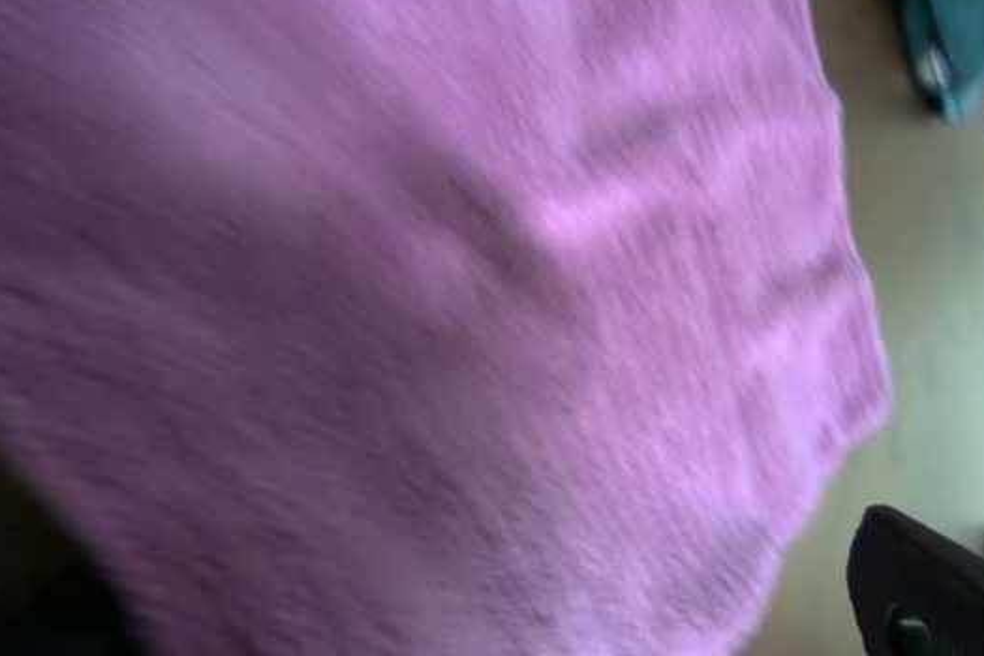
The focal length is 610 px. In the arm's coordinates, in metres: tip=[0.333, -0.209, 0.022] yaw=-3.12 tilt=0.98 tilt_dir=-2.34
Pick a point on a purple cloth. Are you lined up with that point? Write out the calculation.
Purple cloth: at (425, 371)
Where the gripper would land if lowered vertically: (430, 511)
Offset right in the image ~ -0.002 m
Offset up in the image ~ 0.027 m
Image right, in the arm's axes = (cos(yaw), sin(yaw)) = (cos(-3.12), sin(-3.12)) = (-1.000, -0.022)
Image up, in the arm's axes = (-sin(yaw), cos(yaw)) = (0.022, -1.000)
Move = offset right * image right + offset up * image up = -0.002 * (-1.000, -0.022) + 0.027 * (0.022, -1.000) = (0.003, -0.027) m
New position = tip + move = (0.333, -0.209) + (0.003, -0.027) = (0.336, -0.236) m
Distance to move = sqrt(0.003**2 + (-0.027)**2) = 0.027 m
Lined up (within 0.02 m)? 0.027 >= 0.02, so no
